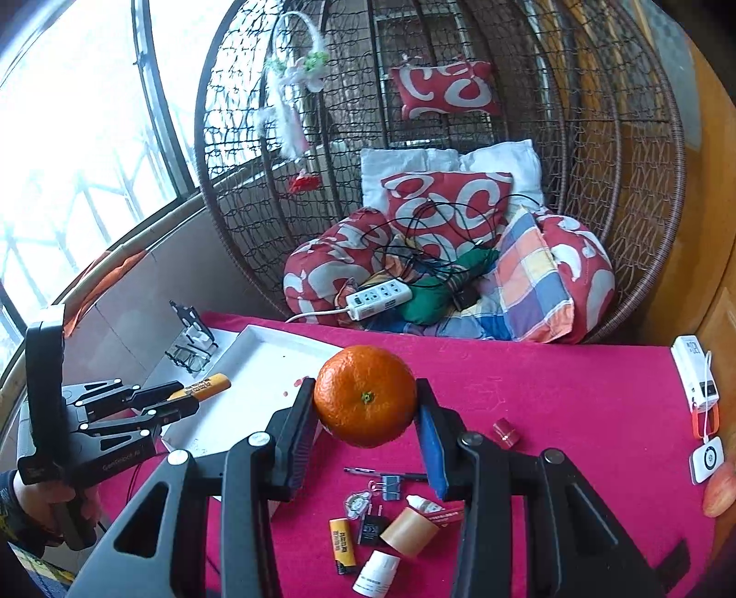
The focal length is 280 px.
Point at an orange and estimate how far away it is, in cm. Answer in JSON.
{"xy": [364, 389], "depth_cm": 9.8}
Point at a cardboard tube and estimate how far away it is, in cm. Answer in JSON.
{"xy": [410, 532], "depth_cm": 22.6}
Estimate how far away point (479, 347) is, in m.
0.44
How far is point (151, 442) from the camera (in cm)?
13.4
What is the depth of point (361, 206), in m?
0.88
